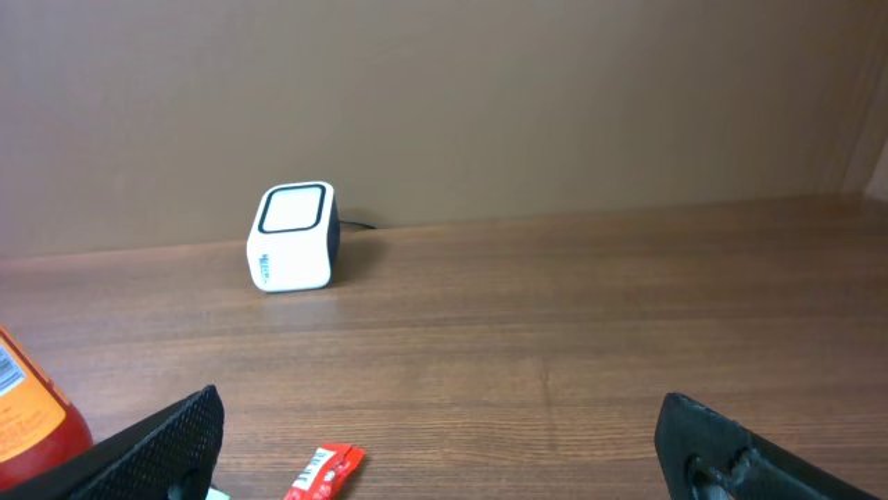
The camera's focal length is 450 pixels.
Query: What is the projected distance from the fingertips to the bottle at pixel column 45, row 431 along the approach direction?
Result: 12.7 cm
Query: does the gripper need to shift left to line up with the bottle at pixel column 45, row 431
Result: Yes
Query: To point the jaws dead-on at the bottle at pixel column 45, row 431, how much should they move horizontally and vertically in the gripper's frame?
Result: Left 24.1 cm; down 14.2 cm
